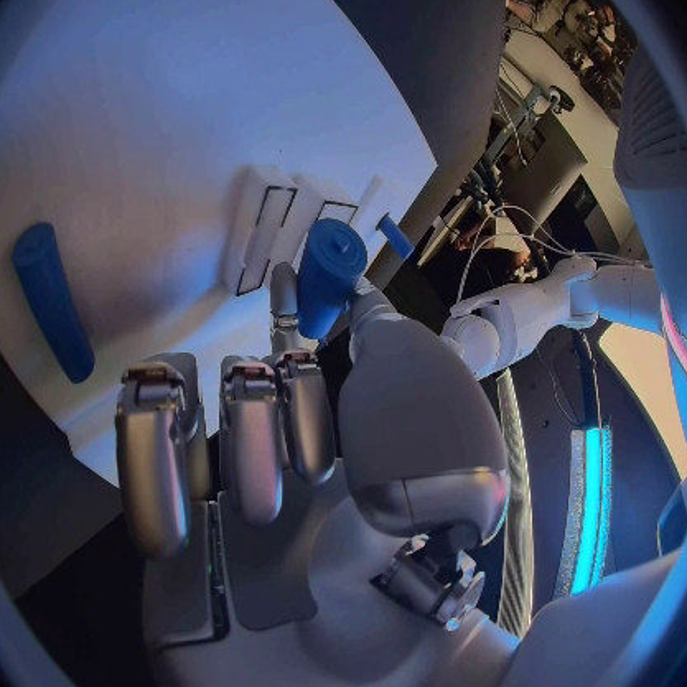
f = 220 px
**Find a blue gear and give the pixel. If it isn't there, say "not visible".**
not visible

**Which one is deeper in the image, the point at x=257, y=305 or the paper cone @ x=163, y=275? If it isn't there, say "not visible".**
not visible

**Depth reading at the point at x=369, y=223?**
20.2 centimeters from the camera.

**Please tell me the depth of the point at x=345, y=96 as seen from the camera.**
That's 8.3 centimeters.

